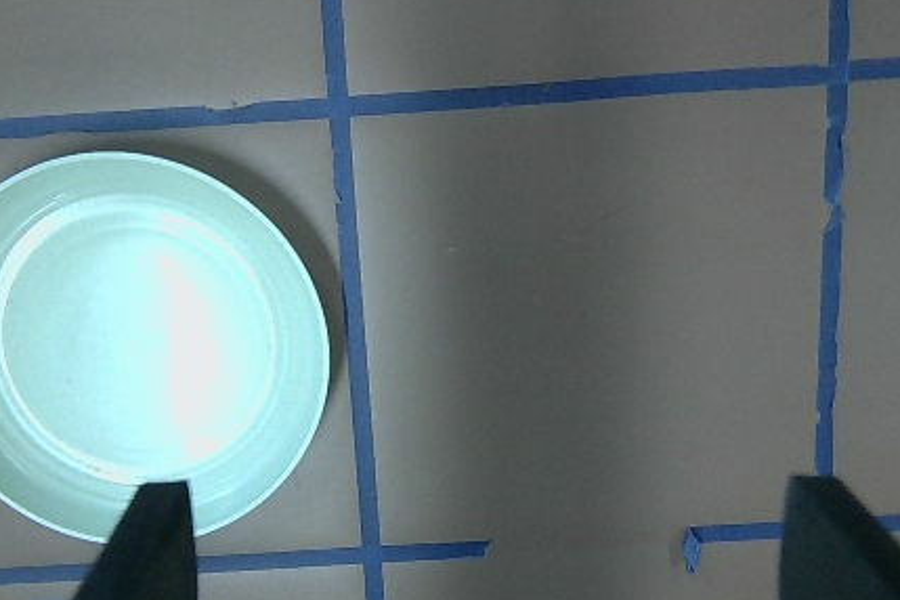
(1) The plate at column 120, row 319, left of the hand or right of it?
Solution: left
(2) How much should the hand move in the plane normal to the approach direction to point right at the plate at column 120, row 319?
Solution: left 0.165 metres, down 0.054 metres
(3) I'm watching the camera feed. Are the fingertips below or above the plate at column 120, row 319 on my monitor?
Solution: below
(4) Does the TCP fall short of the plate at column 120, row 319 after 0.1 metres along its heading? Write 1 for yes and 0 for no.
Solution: 1
